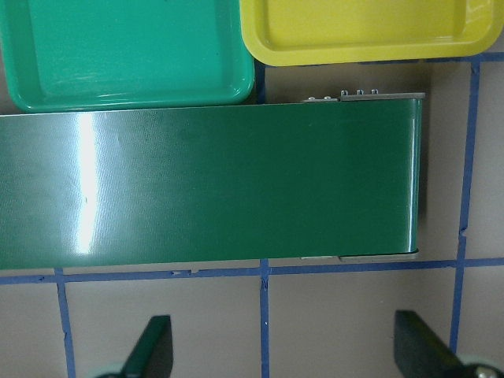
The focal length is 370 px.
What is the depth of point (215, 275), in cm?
43.9
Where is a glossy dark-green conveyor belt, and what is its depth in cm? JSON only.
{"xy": [253, 181], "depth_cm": 34.8}
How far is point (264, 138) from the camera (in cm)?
34.1
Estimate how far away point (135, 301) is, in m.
0.445
